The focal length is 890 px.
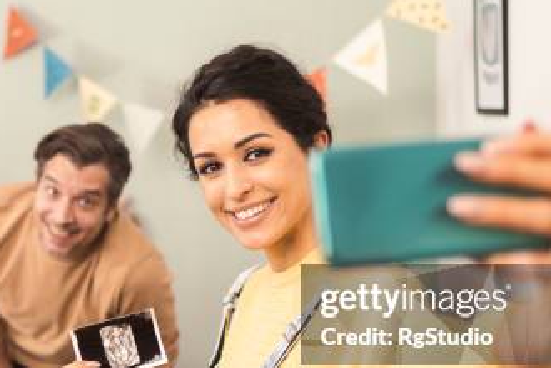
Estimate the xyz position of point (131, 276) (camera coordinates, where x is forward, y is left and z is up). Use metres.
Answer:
(2.07, 0.34, -0.22)

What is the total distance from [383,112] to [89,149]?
64.0 inches

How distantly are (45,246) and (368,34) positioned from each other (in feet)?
4.42

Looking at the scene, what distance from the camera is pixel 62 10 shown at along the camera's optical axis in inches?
132

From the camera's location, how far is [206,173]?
1044mm

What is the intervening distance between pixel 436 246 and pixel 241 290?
0.75 meters

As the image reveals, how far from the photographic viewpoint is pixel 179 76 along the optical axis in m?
3.37

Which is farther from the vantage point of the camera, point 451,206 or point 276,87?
point 276,87

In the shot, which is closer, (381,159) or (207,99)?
(381,159)

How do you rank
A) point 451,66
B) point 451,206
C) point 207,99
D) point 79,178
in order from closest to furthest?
point 451,206 < point 207,99 < point 79,178 < point 451,66

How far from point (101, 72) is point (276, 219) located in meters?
2.48

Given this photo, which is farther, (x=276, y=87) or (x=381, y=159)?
(x=276, y=87)

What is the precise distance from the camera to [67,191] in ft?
6.42

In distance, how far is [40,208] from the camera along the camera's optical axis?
2002 mm

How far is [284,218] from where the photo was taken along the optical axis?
40.0 inches

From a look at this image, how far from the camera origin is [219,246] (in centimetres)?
342

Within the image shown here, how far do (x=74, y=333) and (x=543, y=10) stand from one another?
4.25ft

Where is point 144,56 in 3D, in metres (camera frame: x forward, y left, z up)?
(3.35, 0.50, 0.48)

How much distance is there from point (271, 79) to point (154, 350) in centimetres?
50

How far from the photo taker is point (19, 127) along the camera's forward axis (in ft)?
11.1

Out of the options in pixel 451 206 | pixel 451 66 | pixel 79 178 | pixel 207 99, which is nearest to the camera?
pixel 451 206

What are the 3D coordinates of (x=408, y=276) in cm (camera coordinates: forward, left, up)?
(87, -13, -9)

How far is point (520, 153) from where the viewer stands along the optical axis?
429 mm
